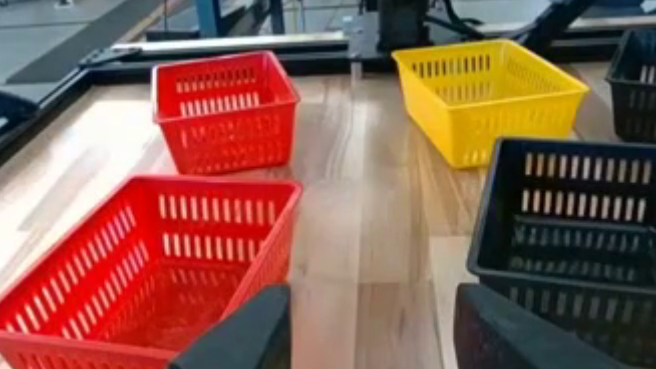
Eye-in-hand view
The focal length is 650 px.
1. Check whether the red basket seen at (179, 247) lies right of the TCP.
no
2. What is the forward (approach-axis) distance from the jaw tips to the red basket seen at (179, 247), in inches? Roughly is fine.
11 inches along the approach axis.
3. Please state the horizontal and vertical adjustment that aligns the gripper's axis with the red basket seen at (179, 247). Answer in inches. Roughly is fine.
Go 4 inches to the left and 4 inches down.
